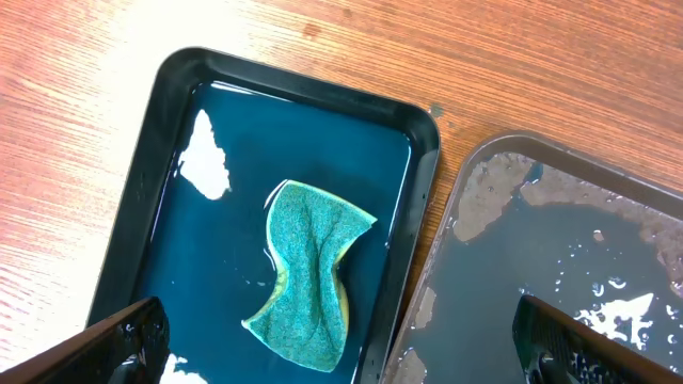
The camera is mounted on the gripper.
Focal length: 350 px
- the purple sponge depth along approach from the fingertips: Purple sponge not visible.
- sponge position in the image: (310, 271)
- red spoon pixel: Not visible.
